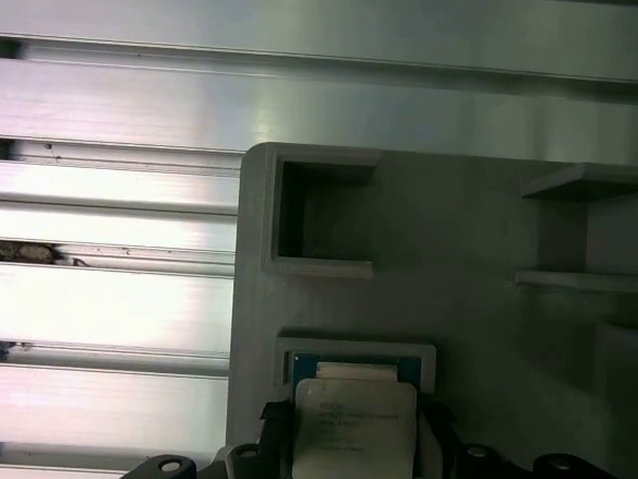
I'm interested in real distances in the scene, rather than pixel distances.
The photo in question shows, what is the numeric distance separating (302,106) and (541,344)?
0.428ft

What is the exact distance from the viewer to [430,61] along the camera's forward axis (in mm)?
171

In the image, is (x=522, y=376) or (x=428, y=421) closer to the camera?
(x=428, y=421)

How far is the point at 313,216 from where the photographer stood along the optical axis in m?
0.163

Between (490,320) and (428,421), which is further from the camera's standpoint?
(490,320)

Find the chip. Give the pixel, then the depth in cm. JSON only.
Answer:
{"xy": [354, 427], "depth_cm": 14.3}

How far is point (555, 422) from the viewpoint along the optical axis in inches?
6.37

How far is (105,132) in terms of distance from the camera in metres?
0.170

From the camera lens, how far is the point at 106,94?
17.0 centimetres

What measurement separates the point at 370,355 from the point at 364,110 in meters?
0.093

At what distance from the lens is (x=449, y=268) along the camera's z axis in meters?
0.163

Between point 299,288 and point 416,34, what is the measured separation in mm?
110

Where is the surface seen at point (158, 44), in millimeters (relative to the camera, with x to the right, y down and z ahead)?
(-63, -76, 171)

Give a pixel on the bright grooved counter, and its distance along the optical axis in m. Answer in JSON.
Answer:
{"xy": [111, 301], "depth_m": 0.169}

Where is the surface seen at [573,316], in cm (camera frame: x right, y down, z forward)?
(9.8, 3.0, 16.2)

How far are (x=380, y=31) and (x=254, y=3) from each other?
0.050 metres

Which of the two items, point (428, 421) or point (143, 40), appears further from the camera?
point (143, 40)

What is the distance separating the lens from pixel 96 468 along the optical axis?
0.169 meters

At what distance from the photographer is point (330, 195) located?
163 mm
